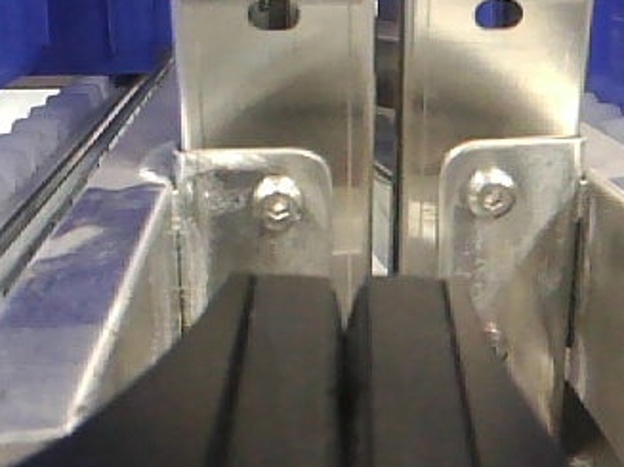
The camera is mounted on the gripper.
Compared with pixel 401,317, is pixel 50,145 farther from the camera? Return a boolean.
True
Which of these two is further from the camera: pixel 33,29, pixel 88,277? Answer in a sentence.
Pixel 33,29 is farther.
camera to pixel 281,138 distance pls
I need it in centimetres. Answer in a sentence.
It's about 22.7cm away.
